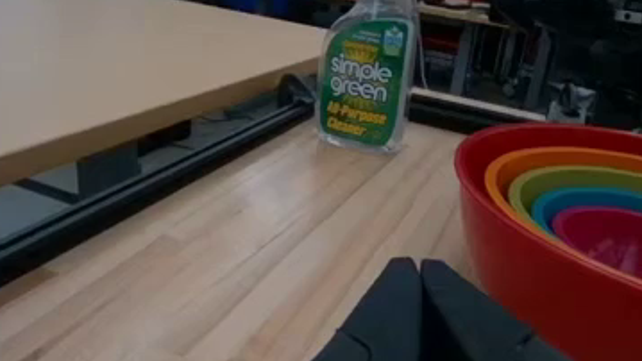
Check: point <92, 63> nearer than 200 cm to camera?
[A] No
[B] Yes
B
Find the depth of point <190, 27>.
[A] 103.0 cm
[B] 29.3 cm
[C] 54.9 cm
A
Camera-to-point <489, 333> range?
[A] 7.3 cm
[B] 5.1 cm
A
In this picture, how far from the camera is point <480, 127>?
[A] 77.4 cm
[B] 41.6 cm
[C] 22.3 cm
A
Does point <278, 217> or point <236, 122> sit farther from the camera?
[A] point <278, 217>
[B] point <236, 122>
B
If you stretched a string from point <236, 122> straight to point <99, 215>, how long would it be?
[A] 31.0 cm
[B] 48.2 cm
A
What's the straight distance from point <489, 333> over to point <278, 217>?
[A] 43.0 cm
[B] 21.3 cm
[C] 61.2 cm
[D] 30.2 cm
A
